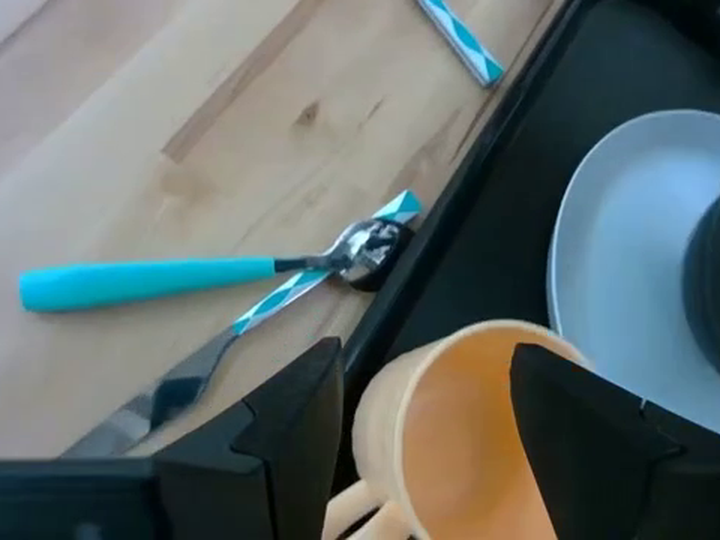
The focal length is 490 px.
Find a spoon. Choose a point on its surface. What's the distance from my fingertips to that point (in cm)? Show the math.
Where the fingertips would meet: at (428, 359), depth ≈ 11.0 cm
Spoon: at (71, 287), depth ≈ 21.5 cm
Ahead = object depth - fingertip depth = 21.5 - 11.0 = 10.5 cm
Right of the fingertips ≈ -15.0 cm
Down from the fingertips ≈ -1.4 cm
Straight-line distance = √(ahead² + right² + down²) = √(10.5² + (-15.0)² + (-1.4)²) = 18.4 cm
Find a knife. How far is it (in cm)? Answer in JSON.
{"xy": [158, 405], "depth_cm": 22.2}
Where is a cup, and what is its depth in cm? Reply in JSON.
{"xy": [447, 482], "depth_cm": 23.6}
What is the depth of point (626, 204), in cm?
30.7
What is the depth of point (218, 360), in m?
0.23
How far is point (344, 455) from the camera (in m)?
0.22
